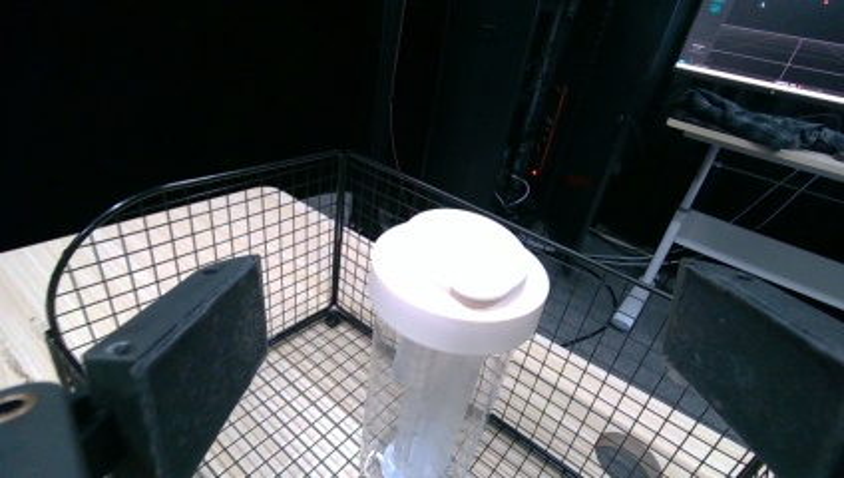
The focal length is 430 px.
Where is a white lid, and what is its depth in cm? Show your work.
Position in the image: (458, 279)
Edge pixels: (370, 253), (540, 309)
Size in the image = √((540 - 370)² + (309 - 253)²) = 179 px
True size ≈ 7.9 cm
Distance from the camera = focal length · true size / size in the image = 430 · 7.9 / 179 = 19.0 cm
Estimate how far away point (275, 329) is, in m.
0.389
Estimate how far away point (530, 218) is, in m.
1.993
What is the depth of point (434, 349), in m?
0.186
